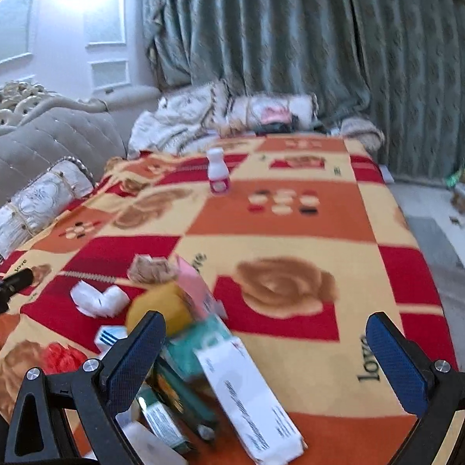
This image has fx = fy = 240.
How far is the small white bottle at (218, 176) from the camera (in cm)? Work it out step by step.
Actual span ≈ 10.6 cm
Endpoints: (216, 147), (220, 194)
Span in the image = √((220 − 216)² + (194 − 147)²) = 47 px
Depth = focal length × actual span ÷ span in the image = 240 × 10.6 ÷ 47 = 54.1 cm
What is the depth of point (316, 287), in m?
0.30
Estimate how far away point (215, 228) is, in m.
0.43
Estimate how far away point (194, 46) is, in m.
1.45
